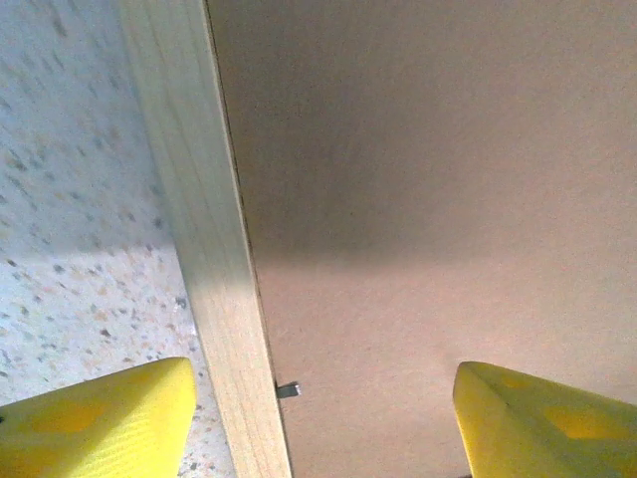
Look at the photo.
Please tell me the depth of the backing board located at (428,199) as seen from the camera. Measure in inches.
5.3 in or so.

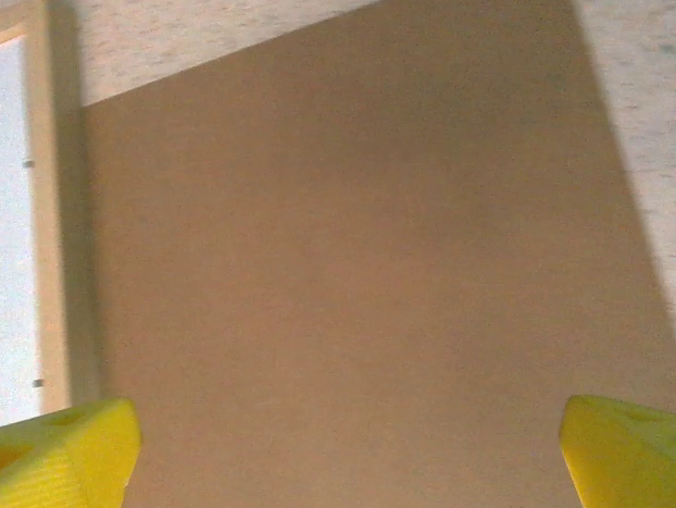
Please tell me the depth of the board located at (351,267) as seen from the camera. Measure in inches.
8.9 in or so.

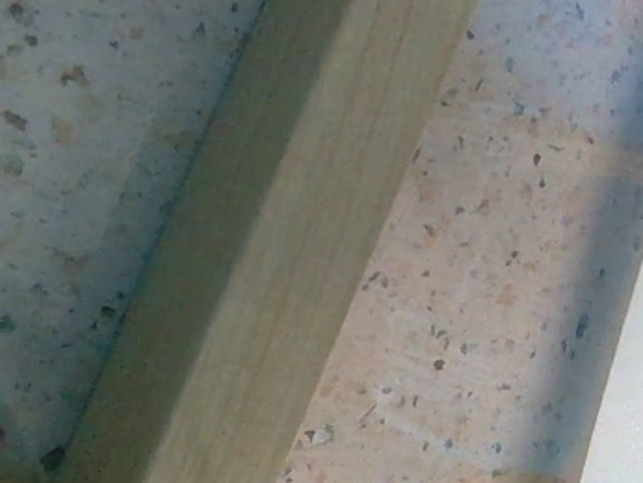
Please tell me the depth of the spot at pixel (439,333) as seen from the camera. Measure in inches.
5.4 in or so.

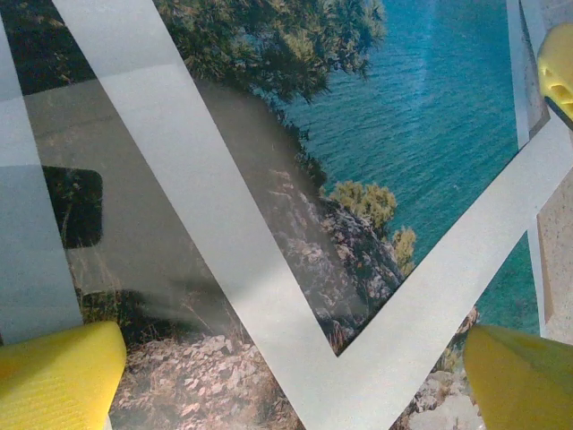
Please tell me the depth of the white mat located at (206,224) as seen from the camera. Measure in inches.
4.3 in or so.

